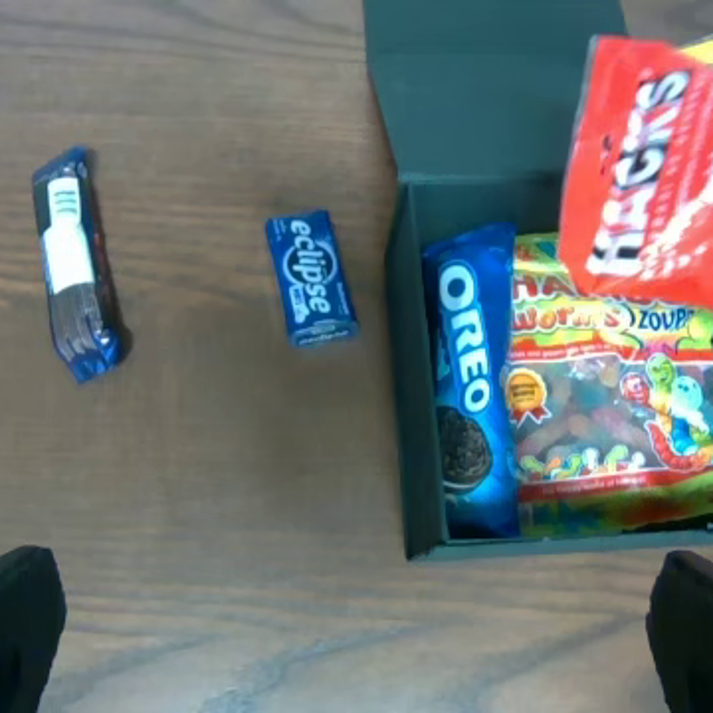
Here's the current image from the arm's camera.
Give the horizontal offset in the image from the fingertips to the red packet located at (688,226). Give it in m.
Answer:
right by 0.125 meters
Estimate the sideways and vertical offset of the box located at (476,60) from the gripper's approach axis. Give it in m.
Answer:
right by 0.088 meters, up by 0.061 meters
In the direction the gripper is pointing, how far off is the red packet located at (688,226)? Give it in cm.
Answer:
around 16.3 centimeters
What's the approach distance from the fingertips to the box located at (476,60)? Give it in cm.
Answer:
around 43.1 centimeters
